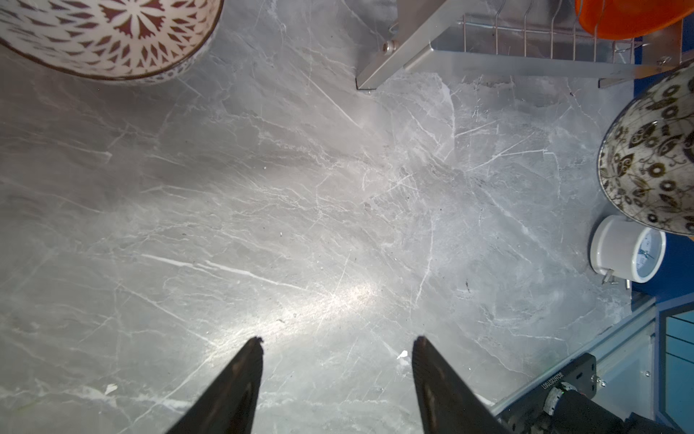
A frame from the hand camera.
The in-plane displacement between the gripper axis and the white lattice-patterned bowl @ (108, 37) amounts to 13.8 cm left and 11.1 cm up.
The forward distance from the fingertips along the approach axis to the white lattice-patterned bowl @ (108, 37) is 11.2 cm.
